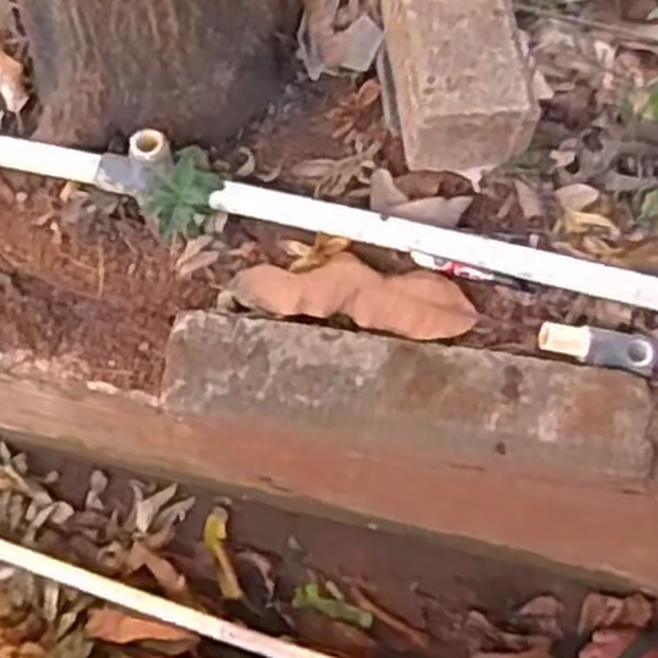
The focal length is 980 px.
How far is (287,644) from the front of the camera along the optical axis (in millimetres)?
1223

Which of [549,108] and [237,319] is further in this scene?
[549,108]

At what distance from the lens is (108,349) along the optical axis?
95.1 cm

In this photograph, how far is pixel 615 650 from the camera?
1.251 metres

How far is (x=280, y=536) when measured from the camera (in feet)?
4.331

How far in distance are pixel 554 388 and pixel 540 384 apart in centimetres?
1.1

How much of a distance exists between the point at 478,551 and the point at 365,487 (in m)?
0.233

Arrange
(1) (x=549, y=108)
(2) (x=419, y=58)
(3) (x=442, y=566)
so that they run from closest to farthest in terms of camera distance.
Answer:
(2) (x=419, y=58) < (1) (x=549, y=108) < (3) (x=442, y=566)

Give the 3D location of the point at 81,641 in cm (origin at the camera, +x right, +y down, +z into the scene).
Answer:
(-30.4, 37.5, 126.0)

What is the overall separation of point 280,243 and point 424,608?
2.100 ft

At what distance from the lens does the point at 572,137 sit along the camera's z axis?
33.70 inches

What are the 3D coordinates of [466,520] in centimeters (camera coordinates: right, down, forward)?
(15.9, 21.5, 118.3)

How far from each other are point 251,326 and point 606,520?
17.63 inches

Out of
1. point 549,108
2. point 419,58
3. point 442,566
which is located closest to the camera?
point 419,58

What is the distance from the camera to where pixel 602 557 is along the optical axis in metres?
1.160

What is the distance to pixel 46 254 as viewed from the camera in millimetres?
850

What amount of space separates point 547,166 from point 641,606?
68.2 centimetres

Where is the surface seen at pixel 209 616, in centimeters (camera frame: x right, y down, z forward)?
(-14.5, 34.1, 124.5)

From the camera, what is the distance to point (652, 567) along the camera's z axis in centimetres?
116.1

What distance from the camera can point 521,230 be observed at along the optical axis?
833mm

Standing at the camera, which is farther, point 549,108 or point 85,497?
point 85,497

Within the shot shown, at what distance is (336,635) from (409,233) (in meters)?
0.657

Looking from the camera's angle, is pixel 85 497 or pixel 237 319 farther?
pixel 85 497
